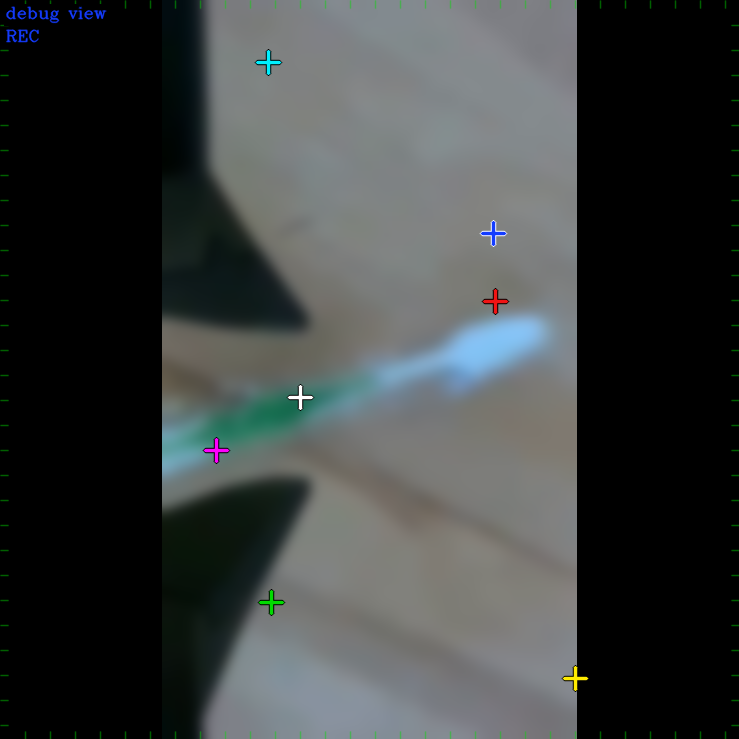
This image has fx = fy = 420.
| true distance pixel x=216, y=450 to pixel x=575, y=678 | 163 millimeters. |
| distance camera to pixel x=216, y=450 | 134 millimeters. |
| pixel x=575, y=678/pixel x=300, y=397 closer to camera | Pixel x=300, y=397. |
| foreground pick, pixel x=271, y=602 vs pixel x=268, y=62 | Pixel x=268, y=62. |
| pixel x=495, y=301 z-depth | 139 millimeters. |
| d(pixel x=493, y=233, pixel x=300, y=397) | 83 millimeters. |
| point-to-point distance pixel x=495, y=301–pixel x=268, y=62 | 102 millimeters. |
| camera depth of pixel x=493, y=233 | 136 millimeters. |
